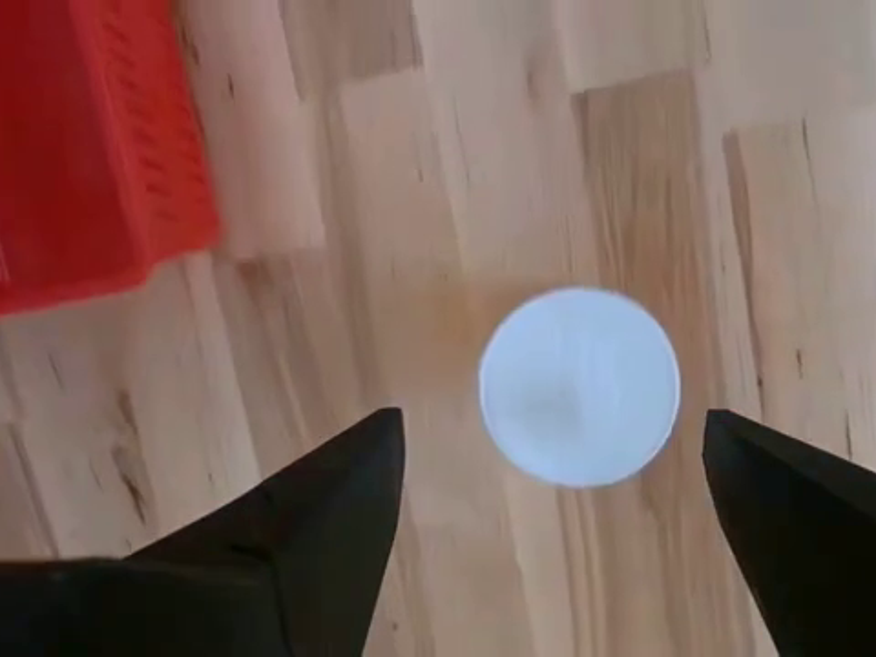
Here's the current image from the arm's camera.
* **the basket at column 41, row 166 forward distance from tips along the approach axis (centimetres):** 11.7
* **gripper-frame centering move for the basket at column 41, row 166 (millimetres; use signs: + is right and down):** (-174, -37)
